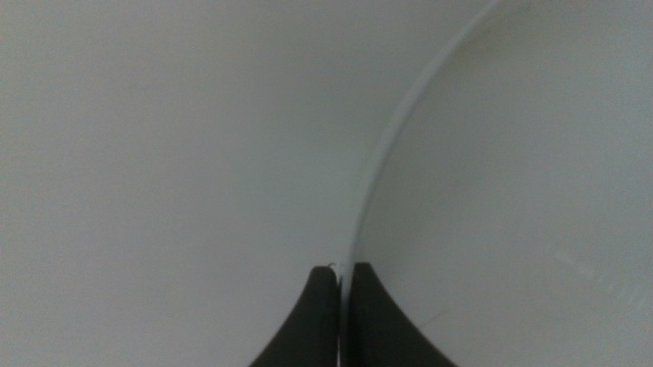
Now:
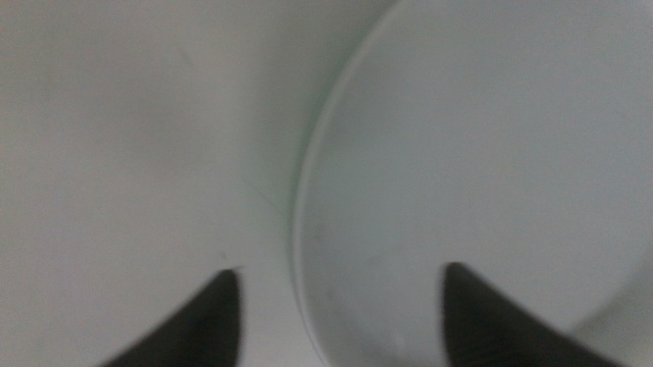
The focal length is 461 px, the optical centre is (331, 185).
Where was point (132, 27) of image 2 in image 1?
[330, 101]
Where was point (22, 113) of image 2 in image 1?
[271, 137]
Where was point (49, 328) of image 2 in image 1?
[254, 260]
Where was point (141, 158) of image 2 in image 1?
[321, 169]
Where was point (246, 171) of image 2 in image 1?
[371, 185]
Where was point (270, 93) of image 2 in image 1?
[390, 143]
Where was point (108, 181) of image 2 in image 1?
[303, 179]
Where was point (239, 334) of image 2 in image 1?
on the gripper
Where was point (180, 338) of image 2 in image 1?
on the gripper
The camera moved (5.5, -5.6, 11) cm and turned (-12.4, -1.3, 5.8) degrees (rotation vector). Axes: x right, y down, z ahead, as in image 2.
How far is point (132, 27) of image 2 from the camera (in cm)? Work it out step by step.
Same point in image 1: (330, 101)
Lens distortion: small
Without the rotation = (330, 101) rotated by (12.4, 1.3, -5.8) degrees = (326, -8)
Parallax in x = 326 - 132 = 194 px
Pixels from centre = 326 - 331 = -5 px
Depth = (focal length * move right - pixels from centre * move ahead) / parallax = (461 * 5.5 - (-5) * 11) / 194 = (2535.5 - (-55)) / 194 = 2590.5 / 194 = 13.4 cm
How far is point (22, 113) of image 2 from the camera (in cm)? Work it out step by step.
Same point in image 1: (271, 137)
Lens distortion: small
Without the rotation = (271, 137) rotated by (12.4, 1.3, -5.8) degrees = (269, 39)
Parallax in x = 269 - 22 = 247 px
Pixels from centre = 269 - 331 = -62 px
Depth = (focal length * move right - pixels from centre * move ahead) / parallax = (461 * 5.5 - (-62) * 11) / 247 = (2535.5 - (-682)) / 247 = 3217.5 / 247 = 13.0 cm
